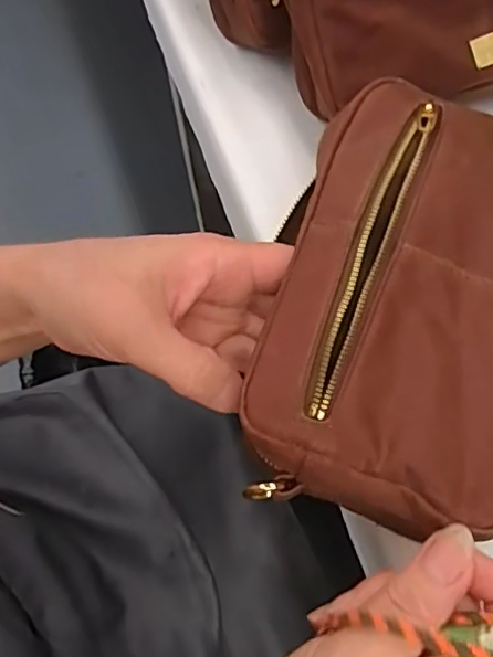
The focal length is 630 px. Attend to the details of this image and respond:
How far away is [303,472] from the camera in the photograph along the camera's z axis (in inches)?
9.87

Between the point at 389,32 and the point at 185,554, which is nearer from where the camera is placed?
the point at 389,32

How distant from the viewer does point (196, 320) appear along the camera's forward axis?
0.939 ft

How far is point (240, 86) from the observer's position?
0.383 m

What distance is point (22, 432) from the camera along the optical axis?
1.622ft

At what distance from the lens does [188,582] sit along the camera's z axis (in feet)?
1.586

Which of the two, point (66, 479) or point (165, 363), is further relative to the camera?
point (66, 479)

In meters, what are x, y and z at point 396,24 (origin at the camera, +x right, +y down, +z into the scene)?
(0.074, -0.149, 0.300)

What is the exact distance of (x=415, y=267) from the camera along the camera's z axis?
247 millimetres

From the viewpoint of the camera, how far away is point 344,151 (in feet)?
0.902

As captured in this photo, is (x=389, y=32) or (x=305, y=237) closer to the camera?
(x=305, y=237)

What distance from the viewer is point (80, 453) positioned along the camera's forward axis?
0.487 meters

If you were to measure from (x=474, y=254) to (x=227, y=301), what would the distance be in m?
0.105

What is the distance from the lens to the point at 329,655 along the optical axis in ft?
0.715

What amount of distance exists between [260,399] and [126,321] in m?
0.060

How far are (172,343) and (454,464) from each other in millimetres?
116

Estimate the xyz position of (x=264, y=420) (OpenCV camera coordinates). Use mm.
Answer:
(7, 35, 245)

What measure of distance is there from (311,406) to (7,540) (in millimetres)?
246

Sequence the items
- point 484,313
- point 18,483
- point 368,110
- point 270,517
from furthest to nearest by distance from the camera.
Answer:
point 270,517 → point 18,483 → point 368,110 → point 484,313

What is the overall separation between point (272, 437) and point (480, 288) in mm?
101

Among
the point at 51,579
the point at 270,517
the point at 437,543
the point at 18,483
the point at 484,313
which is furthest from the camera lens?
the point at 270,517

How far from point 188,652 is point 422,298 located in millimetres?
347

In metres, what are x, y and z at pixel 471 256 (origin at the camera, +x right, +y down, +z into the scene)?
(0.090, -0.029, 0.249)
